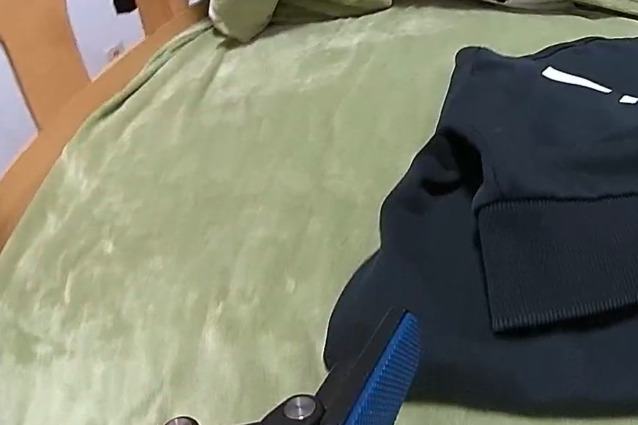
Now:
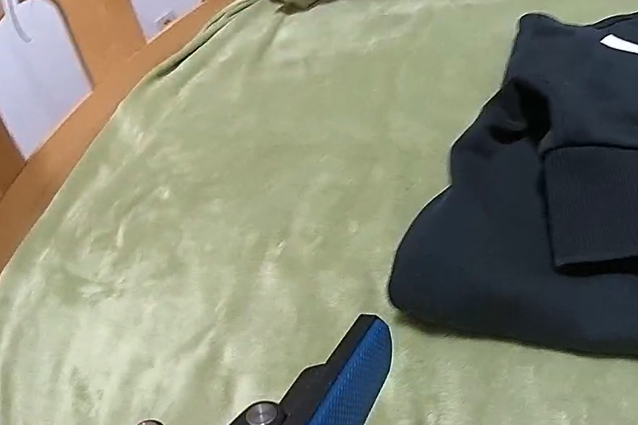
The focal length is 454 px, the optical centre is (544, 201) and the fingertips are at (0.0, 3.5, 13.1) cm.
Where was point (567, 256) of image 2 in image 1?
[505, 319]
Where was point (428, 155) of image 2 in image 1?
[364, 205]
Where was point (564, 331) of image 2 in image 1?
[508, 395]
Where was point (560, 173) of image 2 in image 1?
[494, 232]
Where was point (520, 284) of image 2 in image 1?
[458, 350]
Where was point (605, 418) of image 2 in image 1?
out of view
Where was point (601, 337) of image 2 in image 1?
[547, 400]
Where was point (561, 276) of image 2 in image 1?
[501, 340]
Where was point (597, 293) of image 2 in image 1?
[540, 354]
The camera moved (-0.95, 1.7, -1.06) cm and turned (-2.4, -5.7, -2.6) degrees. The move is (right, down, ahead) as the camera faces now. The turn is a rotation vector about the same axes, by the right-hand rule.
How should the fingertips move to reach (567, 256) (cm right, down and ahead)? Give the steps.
Same point in image 1: (505, 319)
Lens distortion: small
Corrected for the turn = (505, 319) rotated by (2.4, 5.7, 2.6) degrees = (546, 298)
Shift in y = 298 - 256 = 42 px
Pixels from centre = 298 - 201 = 97 px
Depth = (focal length × move down - pixels from centre × move ahead) / shift = (454 × 1.7 - 97 × (-1.06)) / 42 = (771.8 - (-102.82)) / 42 = 874.62 / 42 = 20.8 cm
Right of the camera = (x - centre x) × depth / focal length = (567 - 544) × 20.8 / 454 = 1.1 cm
Down from the camera = (y - centre y) × depth / focal length = (256 - 201) × 20.8 / 454 = 2.5 cm
From the fingertips = (right, down, depth) - fingertips = (1.1, 2.5, 20.8) - (0.0, 3.5, 13.1) = (1.1, -1.0, 7.7) cm
Between the fingers? no
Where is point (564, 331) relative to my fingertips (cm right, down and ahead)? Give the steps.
Same point in image 1: (508, 395)
Lens distortion: too large to triangulate
Depth by eye ≈ 19.5 cm
Right of the camera ≈ 0.9 cm
Down from the camera ≈ 5.8 cm
From the fingertips = (right, down, depth) - fingertips = (0.9, 5.8, 19.5) - (0.0, 3.5, 13.1) = (0.9, 2.3, 6.4) cm
Between the fingers? no
